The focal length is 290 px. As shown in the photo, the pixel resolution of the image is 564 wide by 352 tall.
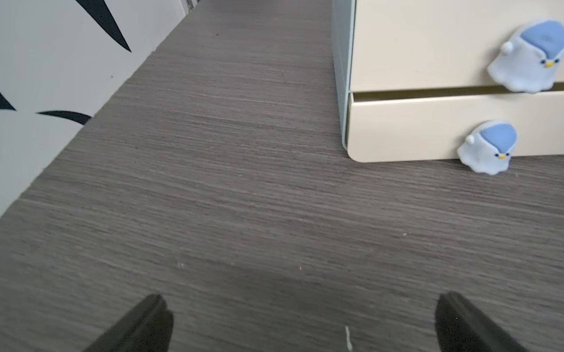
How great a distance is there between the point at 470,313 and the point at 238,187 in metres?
0.153

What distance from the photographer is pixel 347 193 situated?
0.636ft

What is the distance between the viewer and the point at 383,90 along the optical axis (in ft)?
0.514

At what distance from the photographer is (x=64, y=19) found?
0.295m

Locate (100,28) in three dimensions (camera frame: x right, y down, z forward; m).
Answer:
(-0.208, -0.160, 0.328)

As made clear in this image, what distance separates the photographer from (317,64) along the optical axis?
0.284m

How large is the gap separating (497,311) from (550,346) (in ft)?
0.075

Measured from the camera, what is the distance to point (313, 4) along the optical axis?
0.368m

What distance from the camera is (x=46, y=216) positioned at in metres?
0.216

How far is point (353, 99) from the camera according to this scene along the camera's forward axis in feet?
0.523

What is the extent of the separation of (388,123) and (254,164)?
0.100m

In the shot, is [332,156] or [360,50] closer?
[360,50]

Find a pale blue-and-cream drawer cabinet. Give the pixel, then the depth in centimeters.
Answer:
(501, 34), 12.8 centimeters

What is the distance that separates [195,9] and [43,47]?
0.621ft

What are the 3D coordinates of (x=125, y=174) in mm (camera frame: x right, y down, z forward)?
(-121, -2, 230)

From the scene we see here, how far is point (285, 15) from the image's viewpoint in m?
0.358

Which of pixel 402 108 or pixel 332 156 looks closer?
pixel 402 108

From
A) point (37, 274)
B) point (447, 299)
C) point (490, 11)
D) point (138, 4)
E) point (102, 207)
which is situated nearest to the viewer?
point (447, 299)
